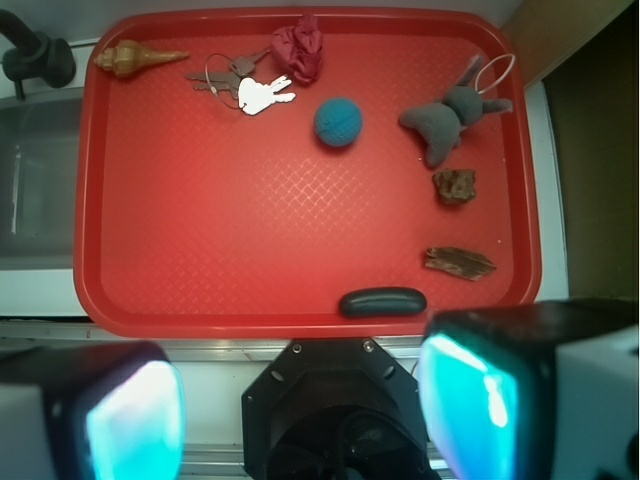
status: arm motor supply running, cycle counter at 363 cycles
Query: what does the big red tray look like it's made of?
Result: it looks like it's made of plastic.
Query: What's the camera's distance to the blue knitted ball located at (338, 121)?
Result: 0.263 m
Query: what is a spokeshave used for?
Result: it's used to shape and smooth curved pieces of wood, like chair legs or tool handles.
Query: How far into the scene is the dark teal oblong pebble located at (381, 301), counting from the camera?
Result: 0.270 m
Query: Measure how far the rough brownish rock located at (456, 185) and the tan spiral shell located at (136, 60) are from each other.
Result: 0.307 m
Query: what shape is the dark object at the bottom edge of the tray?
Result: long and rounded, like a capsule
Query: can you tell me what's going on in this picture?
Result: a robot gripper is hovering over a red tray with a bunch of small things scattered on it, including keys, a shell, a blue ball and a grey stuffed toy.
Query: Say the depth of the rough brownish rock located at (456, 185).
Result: 0.268 m
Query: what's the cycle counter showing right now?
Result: the cycle counter is at 363 cycles.
